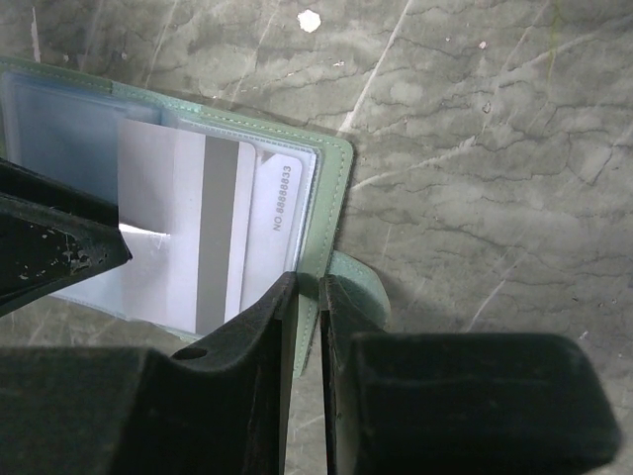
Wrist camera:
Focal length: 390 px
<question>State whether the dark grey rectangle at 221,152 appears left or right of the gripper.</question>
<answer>left</answer>
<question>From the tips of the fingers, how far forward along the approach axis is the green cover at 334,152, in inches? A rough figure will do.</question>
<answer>1</answer>
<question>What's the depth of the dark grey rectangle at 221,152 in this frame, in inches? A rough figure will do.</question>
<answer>6</answer>
